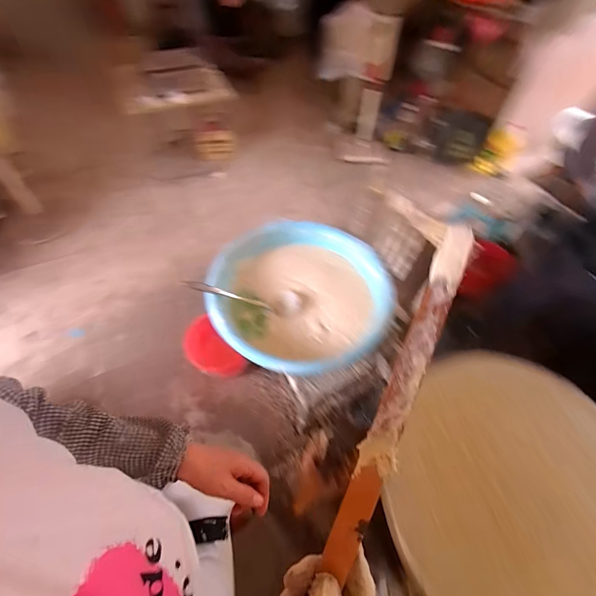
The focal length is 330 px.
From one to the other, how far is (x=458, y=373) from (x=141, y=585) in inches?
19.08

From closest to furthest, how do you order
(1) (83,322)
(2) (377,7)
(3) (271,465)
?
(3) (271,465) < (1) (83,322) < (2) (377,7)

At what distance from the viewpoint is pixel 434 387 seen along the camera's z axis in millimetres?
531

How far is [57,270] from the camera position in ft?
6.100

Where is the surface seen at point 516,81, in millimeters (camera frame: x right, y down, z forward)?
(1439, -1424, 2142)

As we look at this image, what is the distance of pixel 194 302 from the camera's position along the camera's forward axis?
1653 millimetres

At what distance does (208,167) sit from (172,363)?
160.8cm

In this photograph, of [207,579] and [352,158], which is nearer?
[207,579]

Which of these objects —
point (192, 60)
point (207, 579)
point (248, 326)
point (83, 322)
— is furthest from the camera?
point (192, 60)

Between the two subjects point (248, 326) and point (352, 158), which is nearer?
point (248, 326)

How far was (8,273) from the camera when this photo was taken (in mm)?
1890

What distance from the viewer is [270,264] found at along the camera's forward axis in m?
1.043

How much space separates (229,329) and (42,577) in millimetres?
659

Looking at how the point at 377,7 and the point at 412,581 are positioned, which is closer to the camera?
the point at 412,581

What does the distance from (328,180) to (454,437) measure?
1.874m

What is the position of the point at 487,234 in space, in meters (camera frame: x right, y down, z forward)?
(1.037, -0.350, 1.782)

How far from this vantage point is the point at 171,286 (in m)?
1.725

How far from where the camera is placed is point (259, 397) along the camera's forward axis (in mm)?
1422

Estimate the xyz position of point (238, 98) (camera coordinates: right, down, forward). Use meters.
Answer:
(-0.456, -1.519, 2.480)

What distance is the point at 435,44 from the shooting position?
7.304ft

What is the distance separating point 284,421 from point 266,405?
0.340ft

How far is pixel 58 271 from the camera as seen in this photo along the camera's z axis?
1.860 metres

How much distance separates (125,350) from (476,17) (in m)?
2.795
